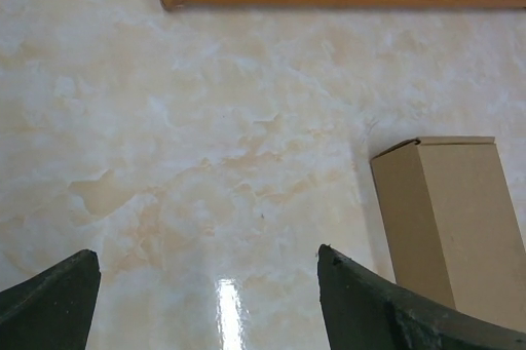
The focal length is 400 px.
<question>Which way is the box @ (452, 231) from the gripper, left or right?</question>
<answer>It's right for the box @ (452, 231).</answer>
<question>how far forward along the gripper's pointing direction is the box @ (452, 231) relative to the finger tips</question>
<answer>9.8 centimetres ahead.</answer>
